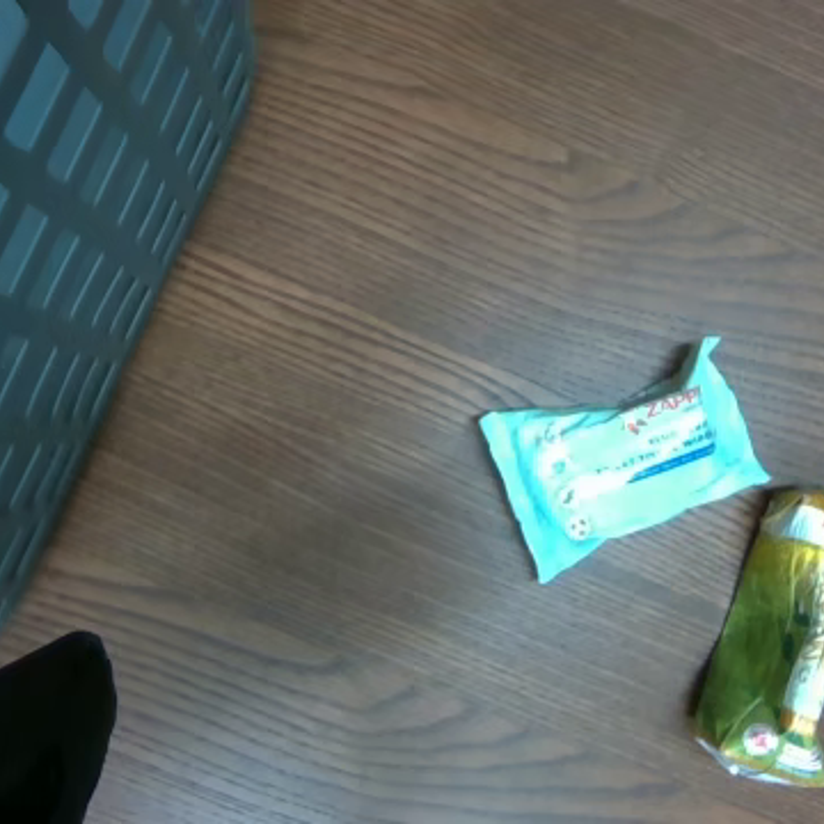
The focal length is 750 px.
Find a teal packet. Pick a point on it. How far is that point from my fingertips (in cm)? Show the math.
Where the fingertips would meet: at (483, 676), depth: about 9.5 cm
Teal packet: at (607, 470), depth: about 35.0 cm
Ahead = object depth - fingertip depth = 35.0 - 9.5 = 25.5 cm
Right of the fingertips: about 5.6 cm
Down from the fingertips: about -0.7 cm
Straight-line distance = sqrt(ahead^2 + right^2 + down^2) = sqrt(25.5^2 + 5.6^2 + (-0.7)^2) = 26.1 cm
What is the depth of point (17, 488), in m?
0.285
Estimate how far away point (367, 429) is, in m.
0.371
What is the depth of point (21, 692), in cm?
7.9
